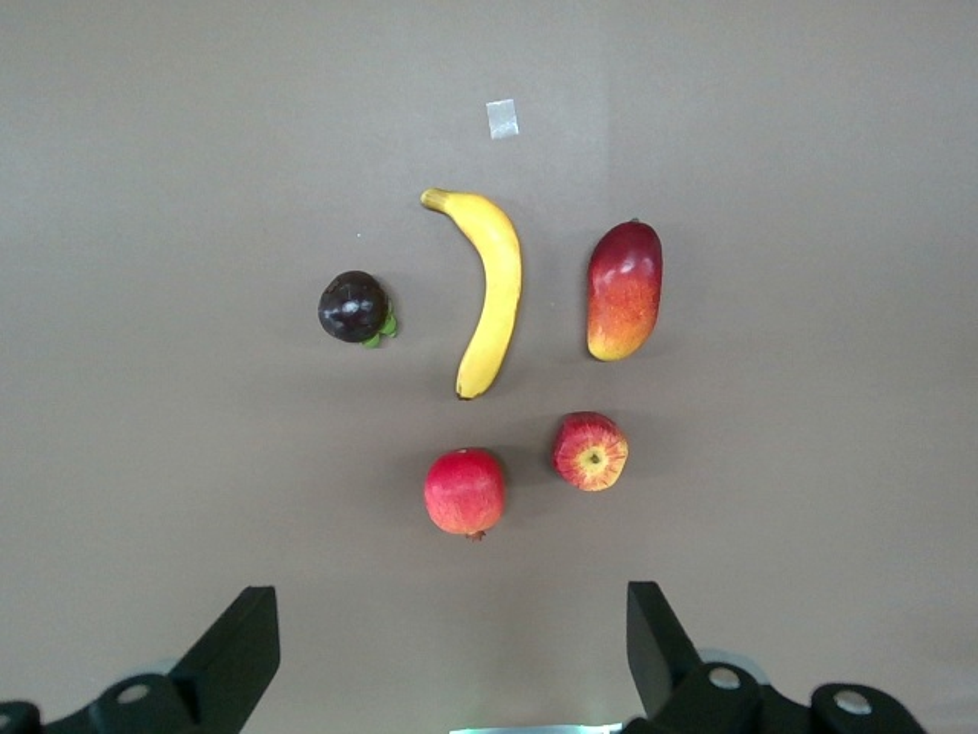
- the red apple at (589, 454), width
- 6.2 centimeters
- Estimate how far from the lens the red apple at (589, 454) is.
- 51.1 centimeters
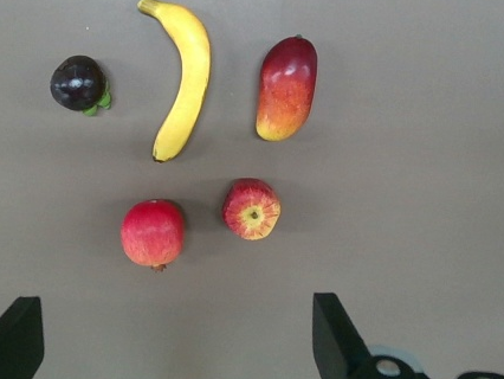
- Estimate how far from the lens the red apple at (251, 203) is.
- 51.4 centimeters
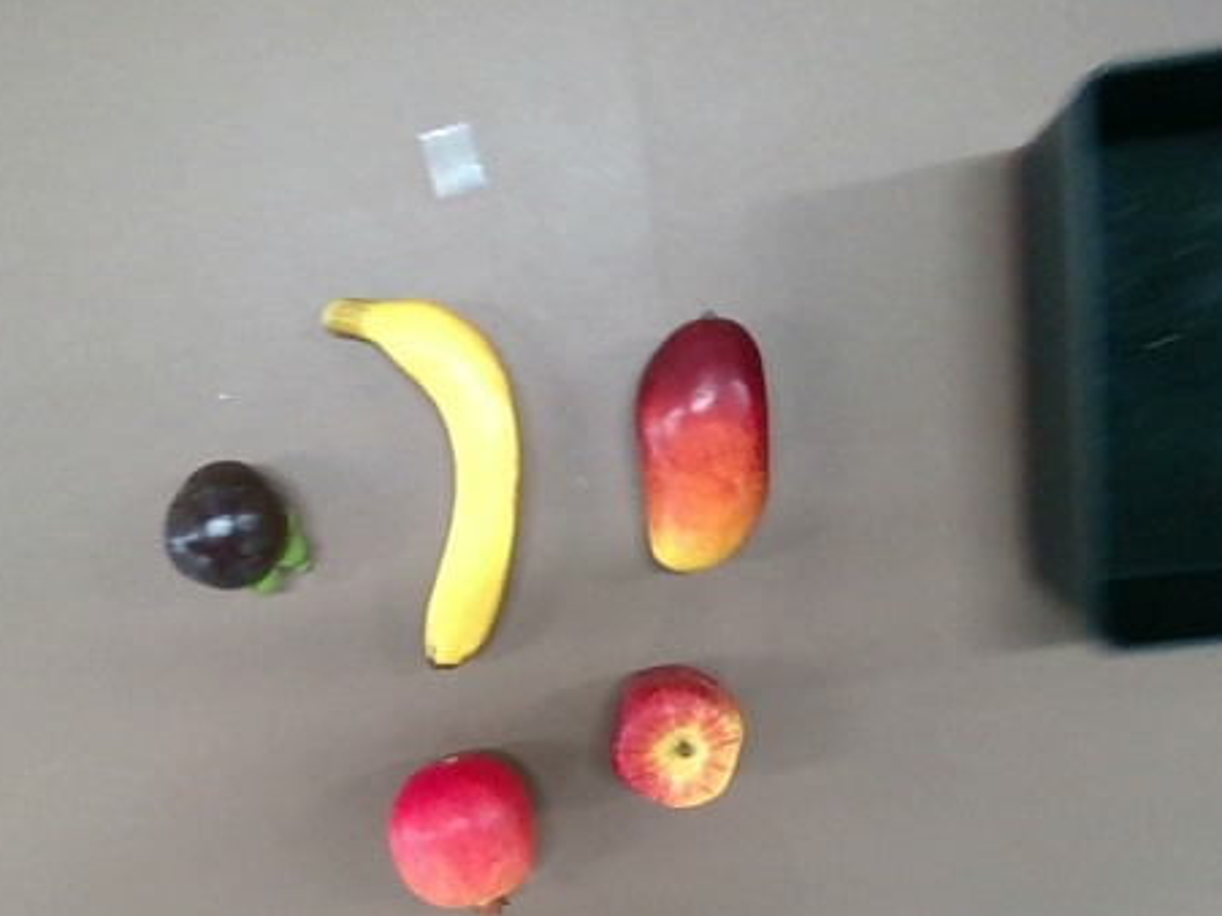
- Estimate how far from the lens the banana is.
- 49.3 centimeters
